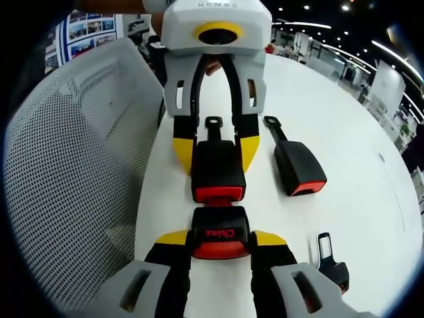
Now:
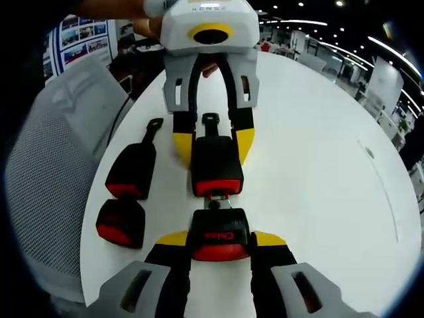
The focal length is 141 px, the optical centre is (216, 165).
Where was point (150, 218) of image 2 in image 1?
hidden
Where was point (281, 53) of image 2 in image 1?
[285, 56]
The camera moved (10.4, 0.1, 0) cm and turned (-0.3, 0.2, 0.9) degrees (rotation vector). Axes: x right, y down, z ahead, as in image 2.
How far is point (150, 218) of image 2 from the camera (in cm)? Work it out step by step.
Same point in image 1: hidden, so can't triangulate
Depth ~ 13.8 cm
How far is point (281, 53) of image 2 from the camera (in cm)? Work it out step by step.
Same point in image 1: (285, 56)
Lens distortion: too large to triangulate
Depth ~ 352.9 cm
